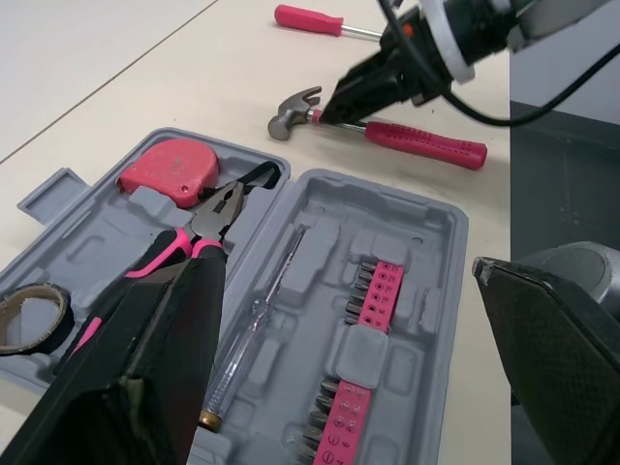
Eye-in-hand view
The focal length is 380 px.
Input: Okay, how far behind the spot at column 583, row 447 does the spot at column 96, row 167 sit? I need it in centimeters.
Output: approx. 23.0 centimeters
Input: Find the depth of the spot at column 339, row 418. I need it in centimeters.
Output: approx. 17.3 centimeters
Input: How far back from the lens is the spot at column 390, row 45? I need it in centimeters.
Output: approx. 26.2 centimeters
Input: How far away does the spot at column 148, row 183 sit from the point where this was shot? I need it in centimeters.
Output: approx. 26.0 centimeters
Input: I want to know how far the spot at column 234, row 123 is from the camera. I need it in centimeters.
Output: approx. 33.7 centimeters
